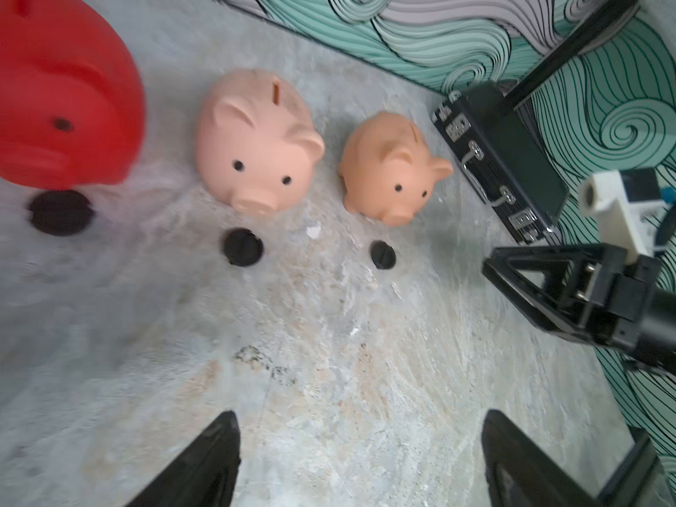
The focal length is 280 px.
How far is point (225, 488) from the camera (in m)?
0.083
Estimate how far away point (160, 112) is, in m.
0.279
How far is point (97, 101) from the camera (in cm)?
16.6
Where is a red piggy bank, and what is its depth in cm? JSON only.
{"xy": [51, 90], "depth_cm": 14.9}
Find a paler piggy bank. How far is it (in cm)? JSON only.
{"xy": [389, 170], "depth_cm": 28.7}
